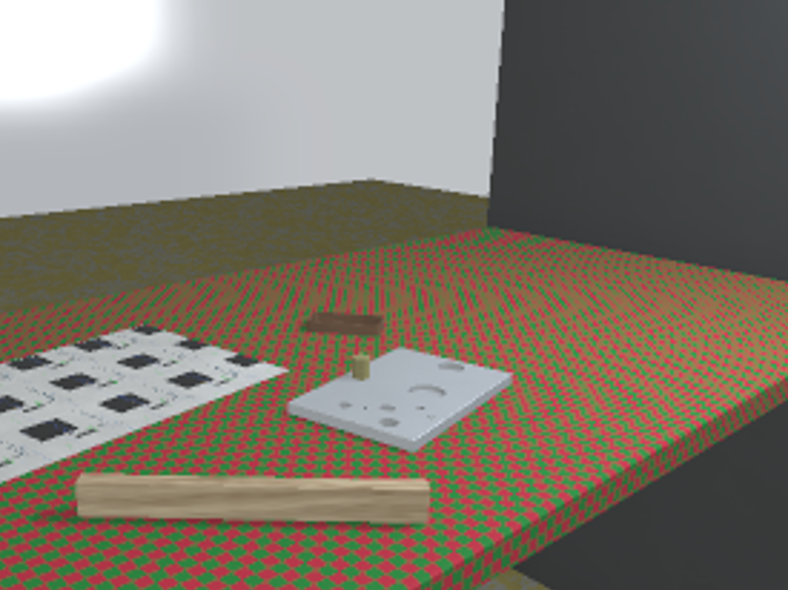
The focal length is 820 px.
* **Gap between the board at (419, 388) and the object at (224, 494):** 8.6cm
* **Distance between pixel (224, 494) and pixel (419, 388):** 25.3cm
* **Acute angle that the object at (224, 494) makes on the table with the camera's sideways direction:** 4 degrees
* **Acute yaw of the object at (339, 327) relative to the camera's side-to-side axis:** 6 degrees
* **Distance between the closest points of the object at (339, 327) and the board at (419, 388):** 6.3cm
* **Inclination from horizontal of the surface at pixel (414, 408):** 3 degrees
